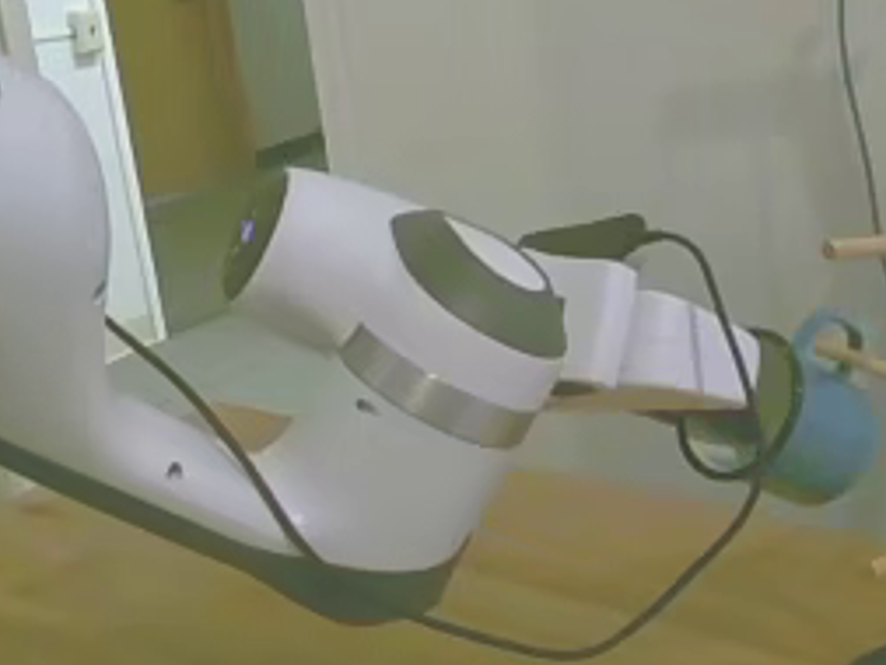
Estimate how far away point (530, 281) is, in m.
0.695
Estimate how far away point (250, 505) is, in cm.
65.3
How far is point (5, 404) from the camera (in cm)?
61.8
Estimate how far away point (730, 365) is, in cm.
68.4
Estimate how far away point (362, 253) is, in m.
0.639
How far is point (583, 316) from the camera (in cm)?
67.3
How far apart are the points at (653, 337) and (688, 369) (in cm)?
2.3
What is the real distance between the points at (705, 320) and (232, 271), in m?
0.234
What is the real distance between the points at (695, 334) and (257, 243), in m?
0.220
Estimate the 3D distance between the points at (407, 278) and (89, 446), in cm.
17.5
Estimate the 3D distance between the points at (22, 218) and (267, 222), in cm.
13.0
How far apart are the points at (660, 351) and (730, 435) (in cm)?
16.0
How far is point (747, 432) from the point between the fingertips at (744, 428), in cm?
1.0
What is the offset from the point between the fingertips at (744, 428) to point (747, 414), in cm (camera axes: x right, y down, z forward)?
0.0, -1.0, -0.9
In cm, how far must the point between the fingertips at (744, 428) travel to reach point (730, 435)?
2.6
